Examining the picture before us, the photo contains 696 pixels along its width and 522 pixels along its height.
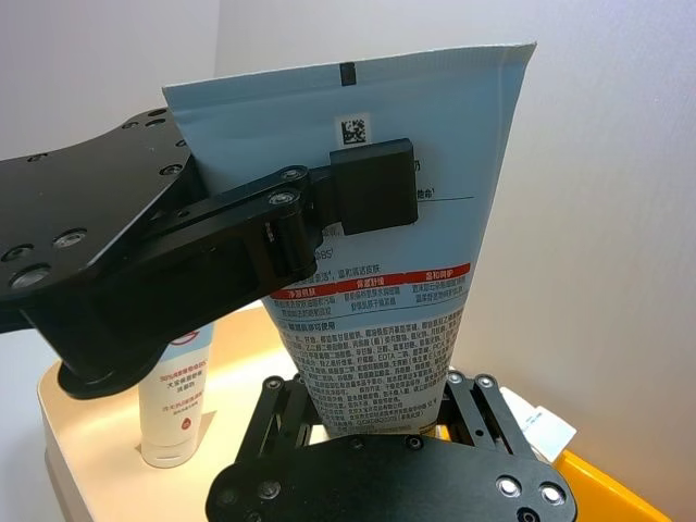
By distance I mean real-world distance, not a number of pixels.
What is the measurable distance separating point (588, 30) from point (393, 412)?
35.8 cm

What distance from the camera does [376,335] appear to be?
0.120 m

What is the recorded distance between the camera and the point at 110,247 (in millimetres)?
66

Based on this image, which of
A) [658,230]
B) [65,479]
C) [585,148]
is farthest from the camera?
[585,148]

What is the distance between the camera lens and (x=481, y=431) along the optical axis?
0.131 m

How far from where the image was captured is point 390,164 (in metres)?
0.093

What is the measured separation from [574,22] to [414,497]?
38.7 centimetres

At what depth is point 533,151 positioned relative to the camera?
38.2 centimetres

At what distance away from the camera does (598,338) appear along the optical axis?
1.194 feet

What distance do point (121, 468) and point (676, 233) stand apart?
1.594 ft

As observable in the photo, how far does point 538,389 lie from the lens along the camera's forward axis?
15.97 inches

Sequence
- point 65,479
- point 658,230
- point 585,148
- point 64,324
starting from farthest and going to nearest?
point 585,148, point 658,230, point 65,479, point 64,324

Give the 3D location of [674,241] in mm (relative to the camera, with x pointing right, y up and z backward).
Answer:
(245, 14, -318)

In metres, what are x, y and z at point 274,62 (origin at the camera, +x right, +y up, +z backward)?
(-0.108, 0.286, -0.613)

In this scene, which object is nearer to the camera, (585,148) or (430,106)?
(430,106)

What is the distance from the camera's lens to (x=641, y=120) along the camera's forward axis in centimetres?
32.4

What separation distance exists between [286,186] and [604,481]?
1.336ft

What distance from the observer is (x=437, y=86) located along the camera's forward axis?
0.090 meters

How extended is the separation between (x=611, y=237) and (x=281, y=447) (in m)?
0.330

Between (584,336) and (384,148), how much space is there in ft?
1.156

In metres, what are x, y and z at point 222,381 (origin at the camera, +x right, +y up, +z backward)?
(-0.147, -0.139, -0.491)

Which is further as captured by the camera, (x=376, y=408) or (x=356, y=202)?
(x=376, y=408)

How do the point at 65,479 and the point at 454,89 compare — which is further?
the point at 65,479
